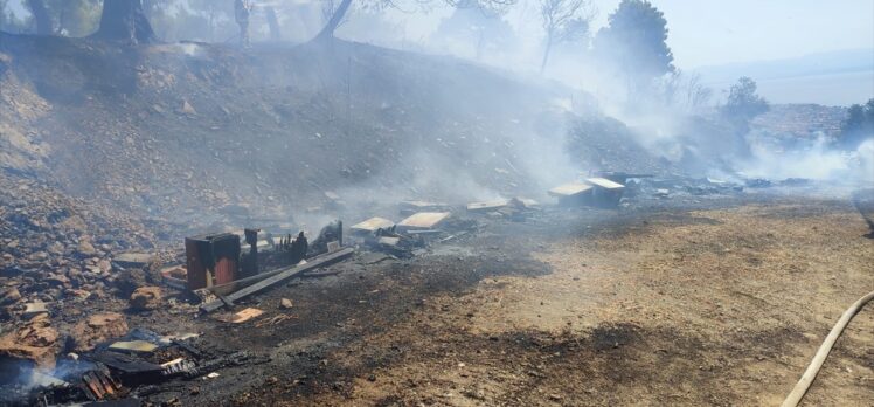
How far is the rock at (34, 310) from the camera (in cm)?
586.7
